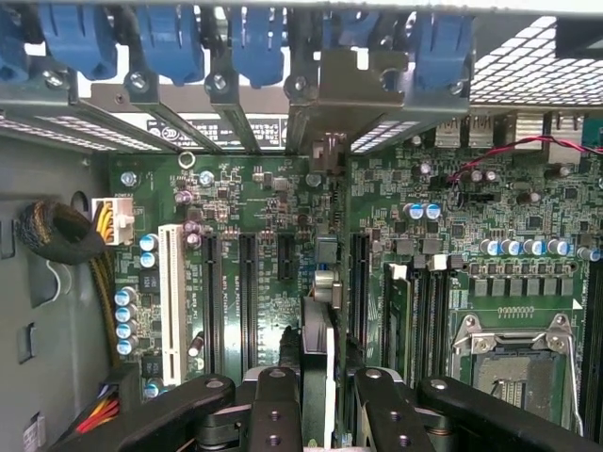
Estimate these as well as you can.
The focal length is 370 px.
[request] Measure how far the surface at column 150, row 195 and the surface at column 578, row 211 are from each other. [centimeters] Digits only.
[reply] 24.3
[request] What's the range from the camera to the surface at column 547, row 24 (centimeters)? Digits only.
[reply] 9.1
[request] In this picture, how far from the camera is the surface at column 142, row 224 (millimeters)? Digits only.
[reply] 201
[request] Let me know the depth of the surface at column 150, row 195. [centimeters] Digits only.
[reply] 20.0
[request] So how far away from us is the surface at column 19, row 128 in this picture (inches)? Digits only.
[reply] 4.9
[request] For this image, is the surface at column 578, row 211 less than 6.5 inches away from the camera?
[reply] No
